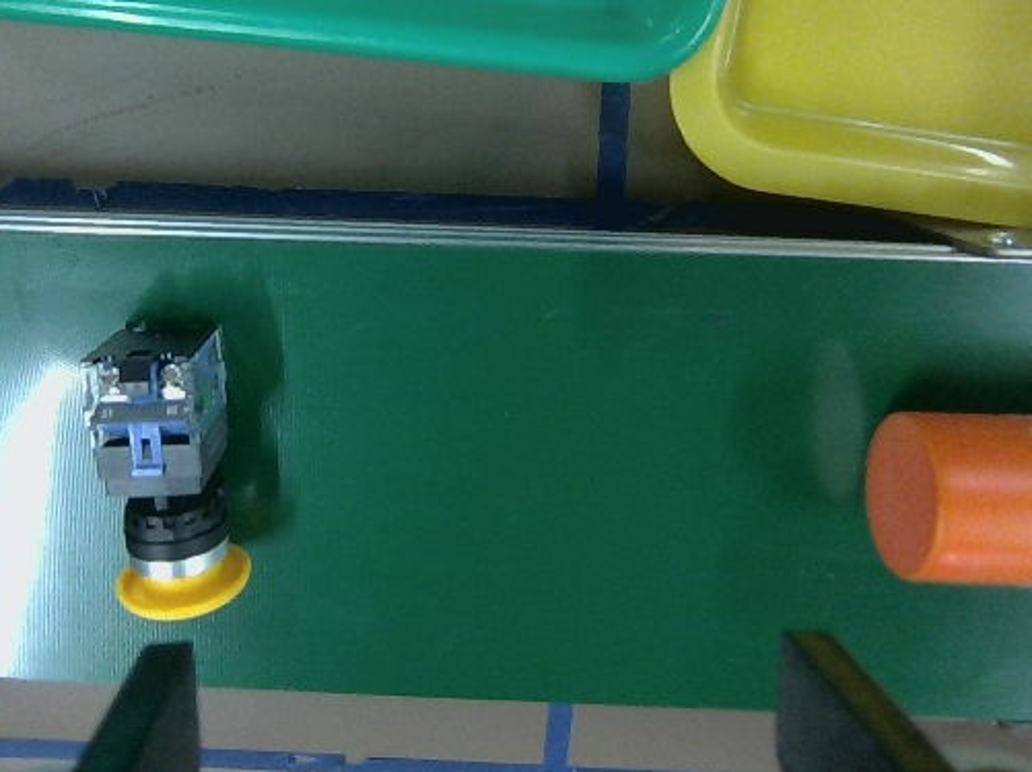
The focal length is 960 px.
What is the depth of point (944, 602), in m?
0.295
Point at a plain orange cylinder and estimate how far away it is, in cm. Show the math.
Location: (967, 488)
Opposite edges: (965, 414), (965, 583)
Apparent size = 583 - 414 = 169 px
Real size ≈ 4.6 cm
Depth = focal length · real size / apparent size = 960 · 4.6 / 169 = 26.1 cm
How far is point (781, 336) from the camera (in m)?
0.274
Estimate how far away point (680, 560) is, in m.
0.292
